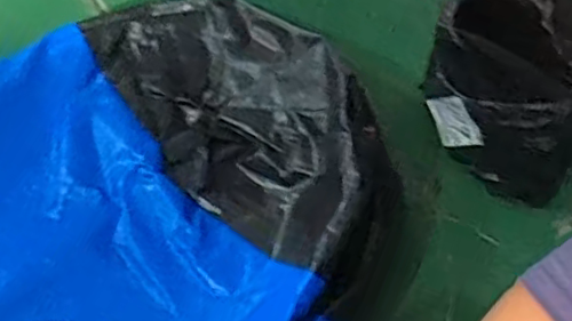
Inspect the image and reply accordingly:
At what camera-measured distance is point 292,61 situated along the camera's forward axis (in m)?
1.04

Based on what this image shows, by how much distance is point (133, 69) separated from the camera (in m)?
1.15

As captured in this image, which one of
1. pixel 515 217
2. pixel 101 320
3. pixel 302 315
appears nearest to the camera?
pixel 302 315

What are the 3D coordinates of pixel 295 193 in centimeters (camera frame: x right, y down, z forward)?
(1.4, 4.5, 98.6)

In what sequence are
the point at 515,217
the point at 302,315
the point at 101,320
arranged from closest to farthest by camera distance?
1. the point at 302,315
2. the point at 101,320
3. the point at 515,217

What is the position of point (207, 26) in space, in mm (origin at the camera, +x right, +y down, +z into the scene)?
(-125, -215, 1136)

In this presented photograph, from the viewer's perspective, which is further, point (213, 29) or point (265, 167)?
point (213, 29)

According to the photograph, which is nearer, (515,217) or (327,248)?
(327,248)

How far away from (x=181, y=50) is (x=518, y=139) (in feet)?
1.77

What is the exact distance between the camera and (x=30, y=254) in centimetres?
97.7

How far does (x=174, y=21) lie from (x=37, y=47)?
0.722 ft

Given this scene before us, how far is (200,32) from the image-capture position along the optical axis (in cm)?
113.8

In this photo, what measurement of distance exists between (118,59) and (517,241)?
0.69 metres

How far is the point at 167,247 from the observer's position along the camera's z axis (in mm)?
975

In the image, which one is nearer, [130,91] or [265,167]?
[265,167]

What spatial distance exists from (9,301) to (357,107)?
51.2cm

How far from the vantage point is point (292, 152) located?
1.01 metres

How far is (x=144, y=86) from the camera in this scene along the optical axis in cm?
113.2

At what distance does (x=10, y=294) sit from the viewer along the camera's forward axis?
3.112 ft

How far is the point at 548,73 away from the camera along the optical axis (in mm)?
879

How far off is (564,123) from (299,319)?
43.0 centimetres

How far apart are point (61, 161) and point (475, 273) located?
61.1cm

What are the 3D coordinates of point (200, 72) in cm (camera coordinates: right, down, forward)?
(-13.3, -13.9, 111.3)
